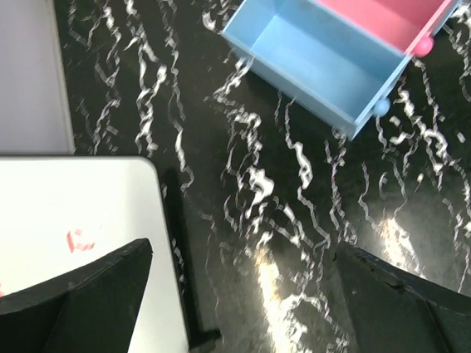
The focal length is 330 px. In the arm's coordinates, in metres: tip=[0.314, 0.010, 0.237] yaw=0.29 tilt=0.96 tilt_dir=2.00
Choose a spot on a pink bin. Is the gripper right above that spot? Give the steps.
Pink bin: at (404, 24)
Where the gripper would land: (284, 235)
Offset right in the image ≈ 0.135 m
Offset up in the image ≈ 0.235 m
Image right, in the arm's axes = (cos(yaw), sin(yaw)) = (cos(0.29), sin(0.29)) = (0.958, 0.286)
Image up, in the arm's axes = (-sin(yaw), cos(yaw)) = (-0.286, 0.958)
Move = offset right × image right + offset up × image up = 0.135 × (0.958, 0.286) + 0.235 × (-0.286, 0.958) = (0.062, 0.264) m
New position = tip + move = (0.314, 0.010) + (0.062, 0.264) = (0.376, 0.274) m
Distance to move = √(0.062² + 0.264²) = 0.271 m
Lined up (within 0.02 m)? 0.271 ≥ 0.02, so no
